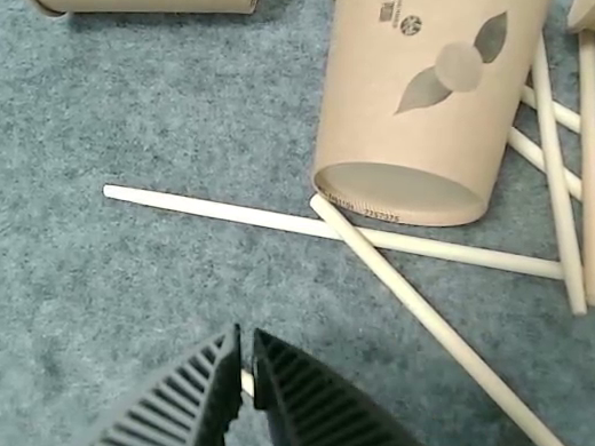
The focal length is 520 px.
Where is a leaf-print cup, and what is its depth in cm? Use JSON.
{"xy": [433, 94], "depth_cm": 12.7}
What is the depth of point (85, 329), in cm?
16.7
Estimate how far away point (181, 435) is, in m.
0.089
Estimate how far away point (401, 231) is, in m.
0.172
